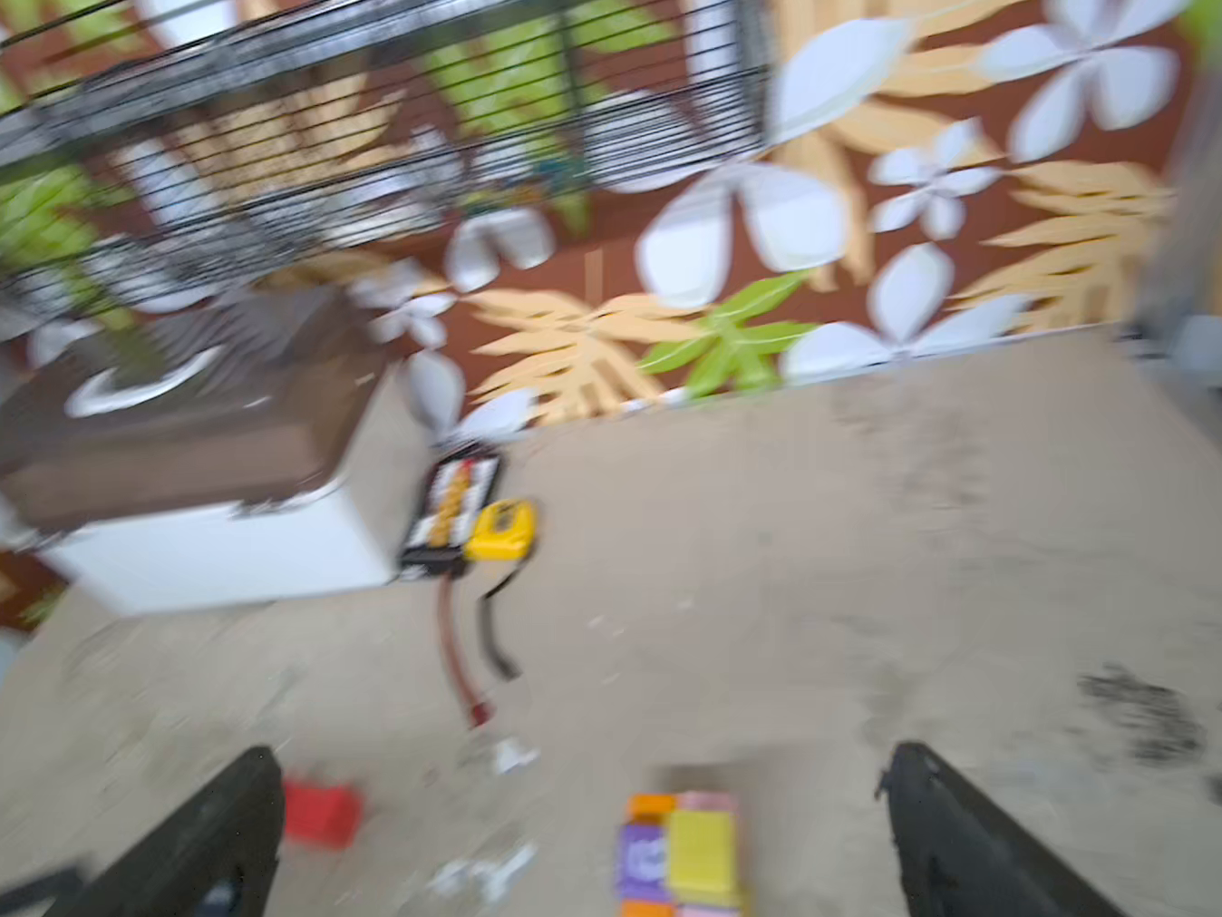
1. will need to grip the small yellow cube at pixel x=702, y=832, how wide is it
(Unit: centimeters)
3.0 cm.
